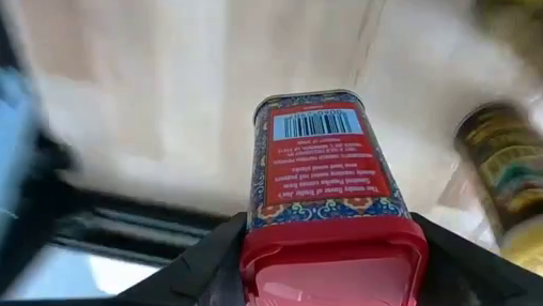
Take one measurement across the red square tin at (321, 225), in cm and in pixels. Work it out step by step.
Actual size ≈ 4.1 cm
Edge pixels: (248, 225), (417, 225)
Size in pixels = 417 − 248 = 169 px
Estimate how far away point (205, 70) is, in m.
0.229
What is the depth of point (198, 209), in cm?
31.5
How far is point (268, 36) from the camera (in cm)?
21.1
